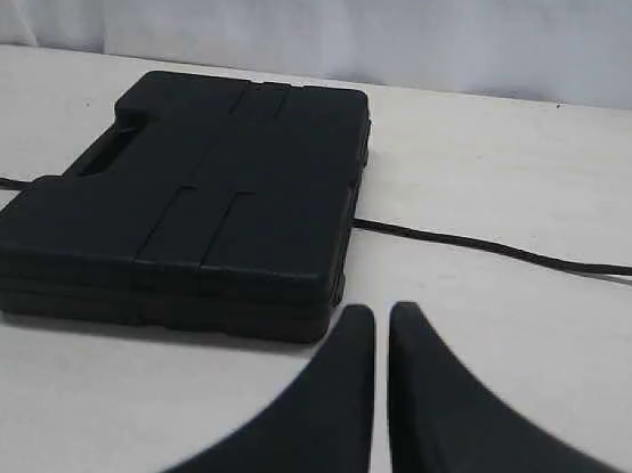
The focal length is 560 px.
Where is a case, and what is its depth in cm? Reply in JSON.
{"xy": [201, 218], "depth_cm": 35.1}
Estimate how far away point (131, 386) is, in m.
0.317
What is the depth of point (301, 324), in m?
0.331
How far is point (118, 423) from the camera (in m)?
0.298
